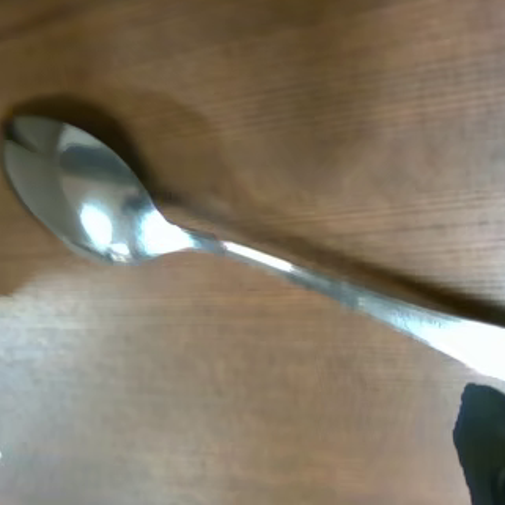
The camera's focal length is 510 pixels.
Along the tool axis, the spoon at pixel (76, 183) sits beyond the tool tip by 7.4 cm.
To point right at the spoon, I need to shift 4.1 cm left and 1.7 cm up.
